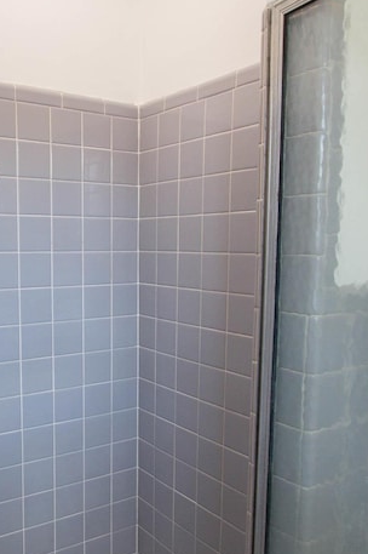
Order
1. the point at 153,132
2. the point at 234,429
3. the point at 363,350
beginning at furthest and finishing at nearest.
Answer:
the point at 153,132, the point at 234,429, the point at 363,350

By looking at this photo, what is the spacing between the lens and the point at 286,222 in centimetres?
113

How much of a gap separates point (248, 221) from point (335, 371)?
53 cm

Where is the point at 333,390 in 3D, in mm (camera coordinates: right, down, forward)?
(294, 233, 1054)

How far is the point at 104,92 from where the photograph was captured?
68.1 inches

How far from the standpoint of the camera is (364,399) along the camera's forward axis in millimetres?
999

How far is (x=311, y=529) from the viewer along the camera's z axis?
1.08 metres

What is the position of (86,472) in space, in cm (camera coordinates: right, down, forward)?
(-35, 70, 171)

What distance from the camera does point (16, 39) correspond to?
1534 mm

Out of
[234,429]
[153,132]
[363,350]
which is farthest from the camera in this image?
[153,132]

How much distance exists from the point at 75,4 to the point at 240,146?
0.77 metres

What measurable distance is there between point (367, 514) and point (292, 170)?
70 cm

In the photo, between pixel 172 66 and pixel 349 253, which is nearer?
pixel 349 253

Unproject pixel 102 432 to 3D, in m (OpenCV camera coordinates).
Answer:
(-0.30, 0.56, 1.75)

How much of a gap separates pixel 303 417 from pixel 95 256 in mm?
903

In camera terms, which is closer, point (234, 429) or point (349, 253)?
point (349, 253)

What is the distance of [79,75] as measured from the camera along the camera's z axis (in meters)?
1.67

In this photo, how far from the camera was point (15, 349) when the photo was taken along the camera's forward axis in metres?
1.53

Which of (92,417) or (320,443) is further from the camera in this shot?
(92,417)

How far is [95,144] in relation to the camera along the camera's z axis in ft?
5.54

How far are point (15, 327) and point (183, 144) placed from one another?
80cm

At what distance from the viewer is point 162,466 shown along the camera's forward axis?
5.72ft

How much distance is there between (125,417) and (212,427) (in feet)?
1.33
